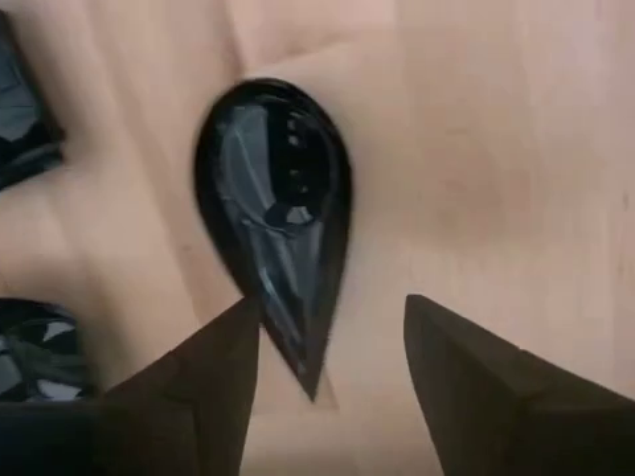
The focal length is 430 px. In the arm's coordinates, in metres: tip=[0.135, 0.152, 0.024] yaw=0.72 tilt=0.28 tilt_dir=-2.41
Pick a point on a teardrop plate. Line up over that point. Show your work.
Teardrop plate: at (275, 217)
Spot straight below the gripper: (356, 262)
Gap right in the picture: about -0.023 m
Gap up in the picture: about 0.018 m
Picture right, in the arm's axes = (cos(yaw), sin(yaw)) = (cos(0.72), sin(0.72)) = (0.752, 0.659)
Picture up, in the arm's axes = (-sin(yaw), cos(yaw)) = (-0.659, 0.752)
Move = gap right * picture right + gap up * picture up = -0.023 * (0.752, 0.659) + 0.018 * (-0.659, 0.752) = (-0.029, -0.002) m
New position = tip + move = (0.135, 0.152) + (-0.029, -0.002) = (0.106, 0.150) m
Length of the move = sqrt((-0.029)^2 + (-0.002)^2) = 0.029 m
Lined up before moving (within 0.02 m)? 0.029 >= 0.02, so no
